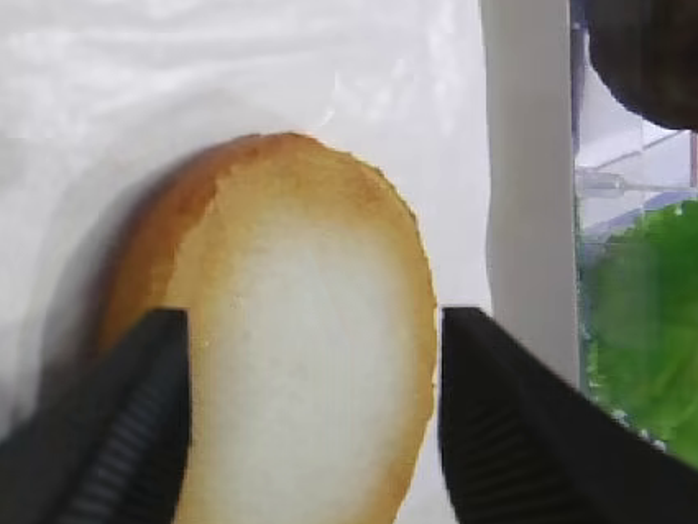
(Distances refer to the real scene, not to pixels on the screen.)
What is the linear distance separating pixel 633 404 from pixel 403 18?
0.188 m

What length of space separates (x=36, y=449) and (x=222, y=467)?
7.5 cm

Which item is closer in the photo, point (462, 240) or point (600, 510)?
point (600, 510)

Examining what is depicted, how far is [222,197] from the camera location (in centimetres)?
14.5

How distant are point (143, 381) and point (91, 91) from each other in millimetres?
66

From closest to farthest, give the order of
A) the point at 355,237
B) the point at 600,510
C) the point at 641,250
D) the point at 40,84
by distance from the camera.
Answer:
1. the point at 600,510
2. the point at 40,84
3. the point at 355,237
4. the point at 641,250

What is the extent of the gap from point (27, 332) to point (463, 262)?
0.462 ft

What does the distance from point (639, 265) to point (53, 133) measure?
0.233 metres

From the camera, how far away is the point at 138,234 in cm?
14.4

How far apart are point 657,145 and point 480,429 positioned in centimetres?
32.2

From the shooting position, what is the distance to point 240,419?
15.4cm

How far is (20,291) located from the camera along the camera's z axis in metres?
0.133

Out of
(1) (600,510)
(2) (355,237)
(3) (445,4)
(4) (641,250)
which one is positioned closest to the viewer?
(1) (600,510)

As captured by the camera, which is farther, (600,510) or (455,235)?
(455,235)

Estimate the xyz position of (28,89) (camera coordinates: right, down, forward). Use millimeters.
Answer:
(-53, -28, 129)

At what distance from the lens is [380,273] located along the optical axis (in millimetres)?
185

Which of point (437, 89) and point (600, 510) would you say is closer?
point (600, 510)

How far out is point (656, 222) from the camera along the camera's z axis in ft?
1.007

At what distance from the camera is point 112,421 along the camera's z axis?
0.279 ft

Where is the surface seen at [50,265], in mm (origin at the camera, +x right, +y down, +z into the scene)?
(-51, 1, 136)

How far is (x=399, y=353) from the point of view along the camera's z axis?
19.3 cm

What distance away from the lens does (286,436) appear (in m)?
0.165

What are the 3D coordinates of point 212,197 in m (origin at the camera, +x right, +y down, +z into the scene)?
(-0.025, -0.012, 0.144)
